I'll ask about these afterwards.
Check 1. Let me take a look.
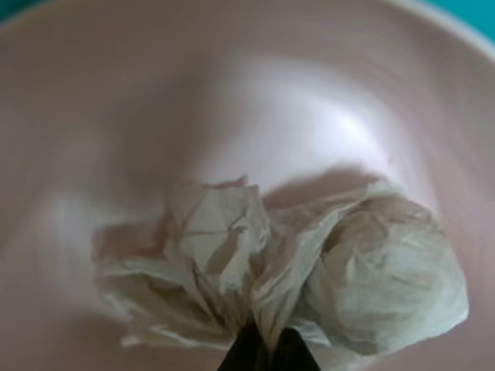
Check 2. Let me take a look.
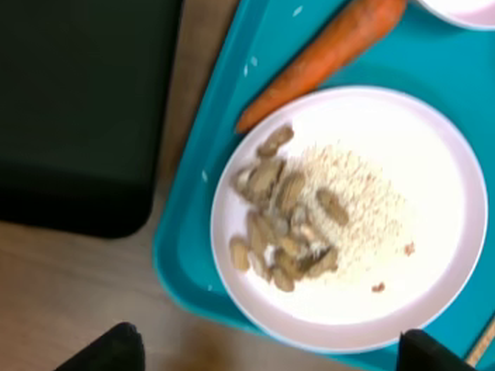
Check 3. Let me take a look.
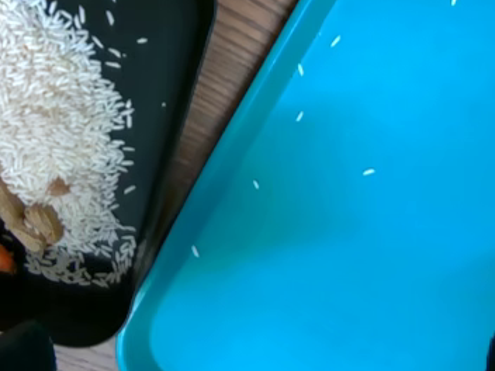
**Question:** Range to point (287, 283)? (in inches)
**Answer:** 10.0

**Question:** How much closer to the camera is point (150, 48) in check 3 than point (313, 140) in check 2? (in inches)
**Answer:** 3.1

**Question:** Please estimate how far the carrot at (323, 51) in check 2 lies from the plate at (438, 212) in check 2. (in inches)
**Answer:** 5.5

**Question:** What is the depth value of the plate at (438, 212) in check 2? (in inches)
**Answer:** 12.3

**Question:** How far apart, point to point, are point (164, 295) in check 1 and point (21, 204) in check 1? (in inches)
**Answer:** 1.6

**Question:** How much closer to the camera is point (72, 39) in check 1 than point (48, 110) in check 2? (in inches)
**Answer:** 8.3

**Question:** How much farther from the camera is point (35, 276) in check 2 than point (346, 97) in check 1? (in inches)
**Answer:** 8.8

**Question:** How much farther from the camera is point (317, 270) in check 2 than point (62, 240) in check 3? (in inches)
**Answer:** 2.1

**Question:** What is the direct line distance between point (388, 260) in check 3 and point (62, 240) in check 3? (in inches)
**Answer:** 7.0

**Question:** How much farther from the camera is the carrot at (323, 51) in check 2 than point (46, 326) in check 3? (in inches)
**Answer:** 1.8

